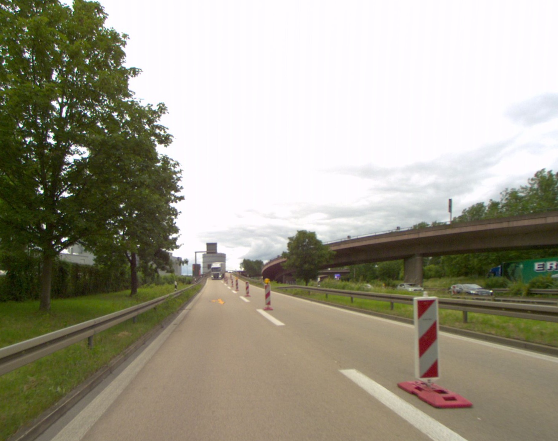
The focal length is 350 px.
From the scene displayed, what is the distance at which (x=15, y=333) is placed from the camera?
775 cm

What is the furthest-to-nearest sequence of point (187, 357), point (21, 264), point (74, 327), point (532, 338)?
point (21, 264), point (74, 327), point (532, 338), point (187, 357)

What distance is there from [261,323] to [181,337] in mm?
4012

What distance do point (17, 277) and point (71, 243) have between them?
6.68m

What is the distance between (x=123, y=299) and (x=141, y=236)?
13459 mm

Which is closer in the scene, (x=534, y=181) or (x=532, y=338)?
(x=532, y=338)

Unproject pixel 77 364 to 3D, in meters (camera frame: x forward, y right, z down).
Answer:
(5.53, -3.64, 2.55)

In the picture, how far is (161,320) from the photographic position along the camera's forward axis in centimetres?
1182

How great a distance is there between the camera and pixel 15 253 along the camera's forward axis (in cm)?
1708

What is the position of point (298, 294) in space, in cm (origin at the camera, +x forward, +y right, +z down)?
(2721, 136, 576)

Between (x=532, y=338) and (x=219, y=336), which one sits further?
(x=219, y=336)

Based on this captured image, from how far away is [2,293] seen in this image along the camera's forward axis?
14476 millimetres

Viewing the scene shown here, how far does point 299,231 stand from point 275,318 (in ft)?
108

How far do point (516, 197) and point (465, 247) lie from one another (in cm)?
4514

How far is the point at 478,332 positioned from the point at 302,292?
57.2 feet

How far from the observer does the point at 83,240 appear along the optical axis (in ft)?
42.0

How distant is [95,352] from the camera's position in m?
6.51

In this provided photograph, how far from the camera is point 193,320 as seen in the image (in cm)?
1386

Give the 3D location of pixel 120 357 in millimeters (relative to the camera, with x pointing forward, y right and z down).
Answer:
(6504, -3281, 2789)

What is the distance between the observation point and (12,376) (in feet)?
11.4

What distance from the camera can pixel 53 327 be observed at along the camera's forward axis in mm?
9639

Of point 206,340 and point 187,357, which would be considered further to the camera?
point 206,340

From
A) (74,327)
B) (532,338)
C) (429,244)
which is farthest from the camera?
(429,244)
